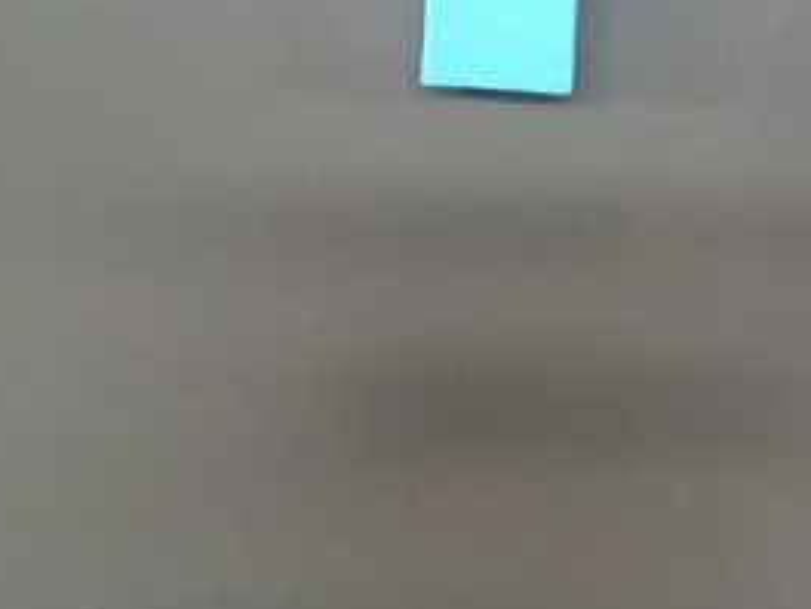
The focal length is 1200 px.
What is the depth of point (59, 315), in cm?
56.0
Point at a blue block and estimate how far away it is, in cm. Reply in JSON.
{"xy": [499, 26], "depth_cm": 47.8}
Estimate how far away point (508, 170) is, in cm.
54.4
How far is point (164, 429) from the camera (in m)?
0.57
